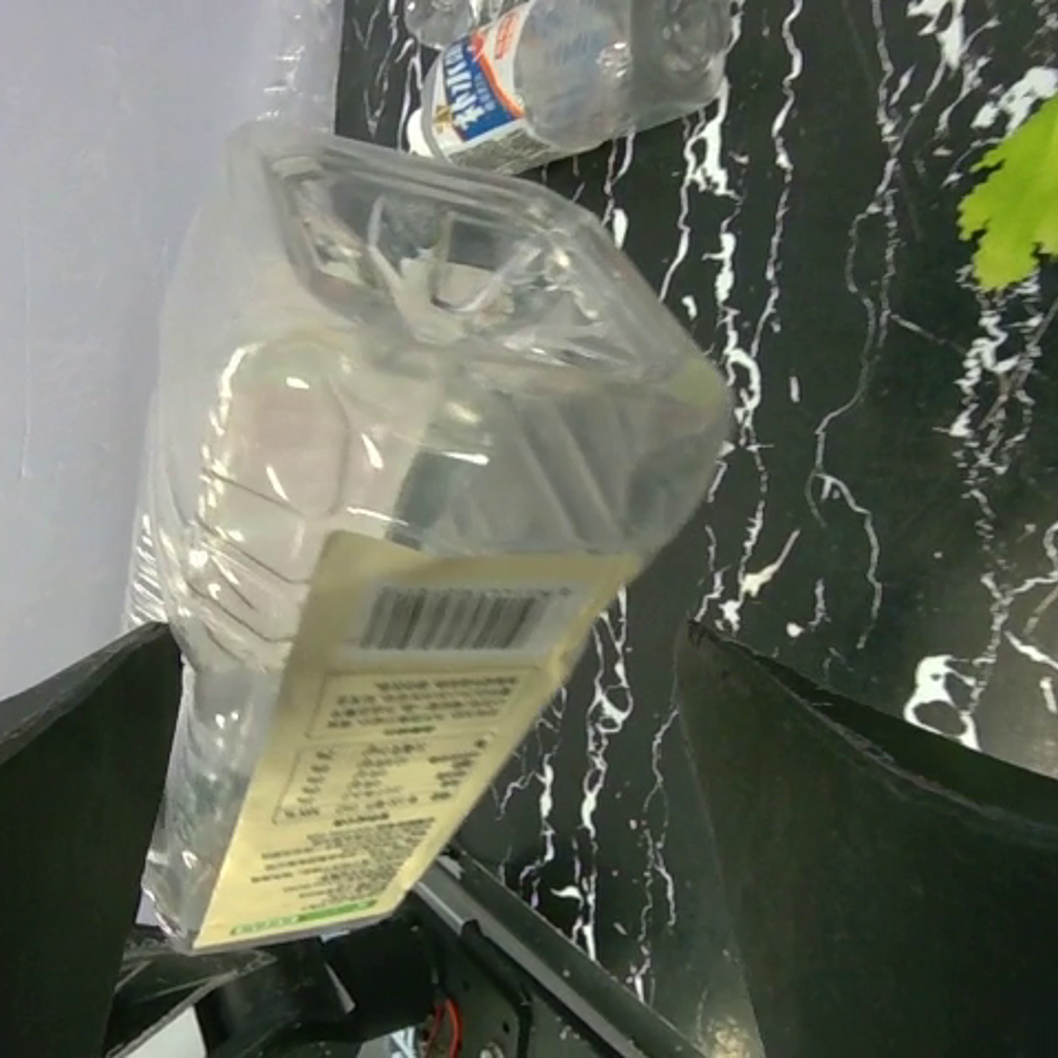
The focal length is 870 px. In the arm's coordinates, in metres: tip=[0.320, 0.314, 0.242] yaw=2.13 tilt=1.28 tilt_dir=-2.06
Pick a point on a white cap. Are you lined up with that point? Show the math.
White cap: at (415, 133)
Spot straight below the gripper: (430, 650)
Gap right in the picture ~ -0.276 m
Gap up in the picture ~ 0.289 m
Picture right, in the arm's axes = (cos(yaw), sin(yaw)) = (cos(2.13), sin(2.13)) = (-0.531, 0.848)
Picture up, in the arm's axes = (-sin(yaw), cos(yaw)) = (-0.848, -0.531)
Move = gap right * picture right + gap up * picture up = -0.276 * (-0.531, 0.848) + 0.289 * (-0.848, -0.531) = (-0.099, -0.388) m
Target = tip + move = (0.320, 0.314) + (-0.099, -0.388) = (0.221, -0.074) m
Length of the move = sqrt((-0.099)**2 + (-0.388)**2) = 0.400 m
Lined up (within 0.02 m)? 0.400 >= 0.02, so no
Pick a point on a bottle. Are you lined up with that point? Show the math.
Bottle: at (556, 78)
Spot straight below the gripper: (430, 650)
Gap right in the picture ~ -0.138 m (as if seen from straight overhead; perspective puts the point's pixel right of the landing spot)
Gap up in the picture ~ 0.240 m
Picture right, in the arm's axes = (cos(yaw), sin(yaw)) = (cos(2.13), sin(2.13)) = (-0.531, 0.848)
Picture up, in the arm's axes = (-sin(yaw), cos(yaw)) = (-0.848, -0.531)
Move = gap right * picture right + gap up * picture up = -0.138 * (-0.531, 0.848) + 0.240 * (-0.848, -0.531) = (-0.130, -0.244) m
Target = tip + move = (0.320, 0.314) + (-0.130, -0.244) = (0.190, 0.070) m
Length of the move = sqrt((-0.130)**2 + (-0.244)**2) = 0.276 m
Lined up (within 0.02 m)? 0.276 >= 0.02, so no
